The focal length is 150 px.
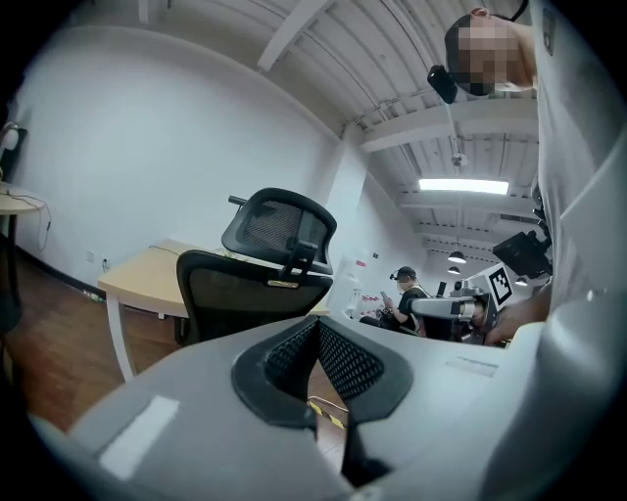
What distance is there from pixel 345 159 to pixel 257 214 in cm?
170.3

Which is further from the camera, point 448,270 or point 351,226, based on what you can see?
point 448,270

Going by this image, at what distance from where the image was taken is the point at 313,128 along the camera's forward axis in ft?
4.916

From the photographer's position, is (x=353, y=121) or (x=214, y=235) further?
(x=353, y=121)

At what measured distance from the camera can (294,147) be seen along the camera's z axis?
1.419 m

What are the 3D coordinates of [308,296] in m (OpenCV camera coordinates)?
(-0.025, 0.180, 0.520)

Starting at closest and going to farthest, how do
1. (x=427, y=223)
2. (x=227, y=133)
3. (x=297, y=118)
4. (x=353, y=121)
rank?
(x=227, y=133), (x=297, y=118), (x=353, y=121), (x=427, y=223)

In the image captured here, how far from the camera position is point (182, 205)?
938mm

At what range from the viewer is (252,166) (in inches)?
48.15

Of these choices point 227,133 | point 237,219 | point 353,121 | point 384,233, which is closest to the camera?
point 237,219

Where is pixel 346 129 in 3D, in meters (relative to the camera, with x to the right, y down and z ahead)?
(0.420, -1.593, 1.656)

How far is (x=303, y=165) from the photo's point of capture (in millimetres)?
1536

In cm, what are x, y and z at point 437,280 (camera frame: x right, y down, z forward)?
(469.6, 126.5, 465.3)

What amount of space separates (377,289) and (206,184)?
352.9cm

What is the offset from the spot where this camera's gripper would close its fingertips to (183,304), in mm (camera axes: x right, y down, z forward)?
(-409, 122, 236)

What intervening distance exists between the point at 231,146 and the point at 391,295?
4566 mm

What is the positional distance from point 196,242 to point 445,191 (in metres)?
3.952

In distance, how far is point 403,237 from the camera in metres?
3.588

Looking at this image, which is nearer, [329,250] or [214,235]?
[214,235]

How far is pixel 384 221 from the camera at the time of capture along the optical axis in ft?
9.255

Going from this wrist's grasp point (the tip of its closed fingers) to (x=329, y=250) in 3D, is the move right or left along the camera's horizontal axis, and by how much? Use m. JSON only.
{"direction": "right", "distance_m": 0.162}

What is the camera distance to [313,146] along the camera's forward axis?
1.561m

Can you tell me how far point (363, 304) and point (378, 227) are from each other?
1.525 m

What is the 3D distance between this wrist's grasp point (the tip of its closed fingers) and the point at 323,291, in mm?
454

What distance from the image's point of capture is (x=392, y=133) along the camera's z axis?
1.348 meters

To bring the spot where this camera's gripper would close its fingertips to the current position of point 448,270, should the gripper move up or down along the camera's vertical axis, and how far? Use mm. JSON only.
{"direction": "down", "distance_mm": 805}

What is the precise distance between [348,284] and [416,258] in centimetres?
444.9
